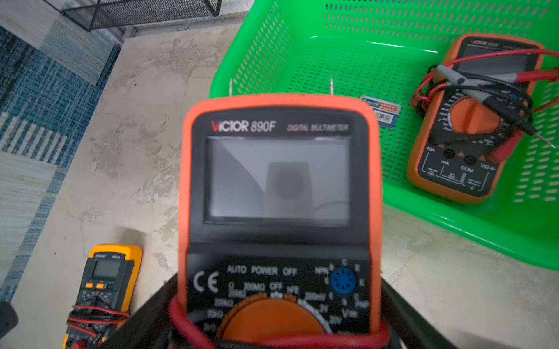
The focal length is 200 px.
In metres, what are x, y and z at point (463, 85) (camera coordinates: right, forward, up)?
(0.190, 0.199, 0.083)

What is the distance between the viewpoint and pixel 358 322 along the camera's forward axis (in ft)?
0.203

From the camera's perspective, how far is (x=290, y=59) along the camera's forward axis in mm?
333

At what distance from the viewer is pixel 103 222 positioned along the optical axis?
1.215ft

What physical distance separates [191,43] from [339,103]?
0.494 m

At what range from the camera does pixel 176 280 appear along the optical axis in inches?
2.86

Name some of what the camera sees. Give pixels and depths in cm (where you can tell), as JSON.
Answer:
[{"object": "orange multimeter", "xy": [278, 181]}, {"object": "basket", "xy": [260, 54], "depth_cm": 28.4}]

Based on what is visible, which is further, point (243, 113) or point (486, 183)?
point (486, 183)

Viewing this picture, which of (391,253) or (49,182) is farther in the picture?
(49,182)

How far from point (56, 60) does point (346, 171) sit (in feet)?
2.283

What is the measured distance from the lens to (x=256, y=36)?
0.875 ft

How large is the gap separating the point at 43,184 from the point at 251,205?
65.8 centimetres

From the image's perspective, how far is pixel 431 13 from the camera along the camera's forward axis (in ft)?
0.791

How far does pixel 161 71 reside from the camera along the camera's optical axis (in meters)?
0.443

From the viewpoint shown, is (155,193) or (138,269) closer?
(138,269)

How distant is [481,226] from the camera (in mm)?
142

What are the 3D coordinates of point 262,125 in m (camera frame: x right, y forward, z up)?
(-0.005, 0.069, 0.016)

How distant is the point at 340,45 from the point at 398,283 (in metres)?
0.328
